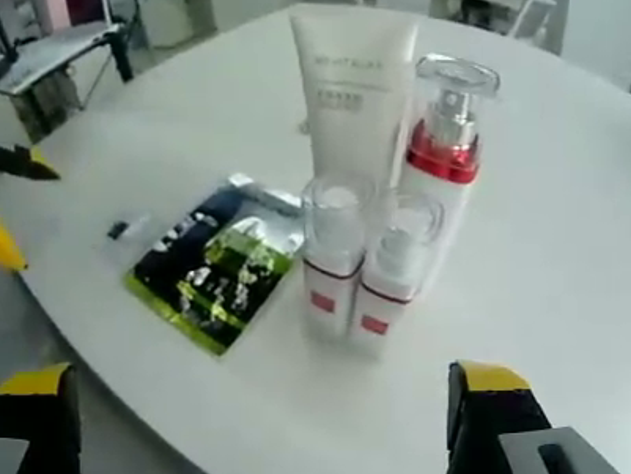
<question>Which of point 65,55 or point 49,46 is the shorter distance from the camera?
[A] point 65,55
[B] point 49,46</question>
<answer>[A]</answer>
<question>Identify whichever of point 502,419 and point 32,322 lies farther from the camera.
[A] point 502,419
[B] point 32,322</question>
<answer>[B]</answer>
<question>Please report the distance between the lens and point 516,71.
[A] 22.7 inches
[B] 7.8 inches
[C] 13.3 inches</question>
<answer>[A]</answer>
<question>Of point 324,377 and point 329,0, which lies nearer to the camera?
[A] point 324,377
[B] point 329,0</question>
<answer>[A]</answer>
